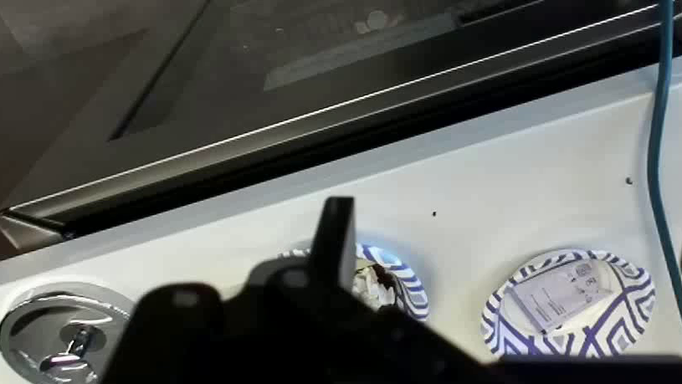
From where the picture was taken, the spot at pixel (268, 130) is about 51.5 cm away.
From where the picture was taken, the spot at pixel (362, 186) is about 48.3 cm away.
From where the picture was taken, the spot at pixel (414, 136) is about 48.7 cm away.
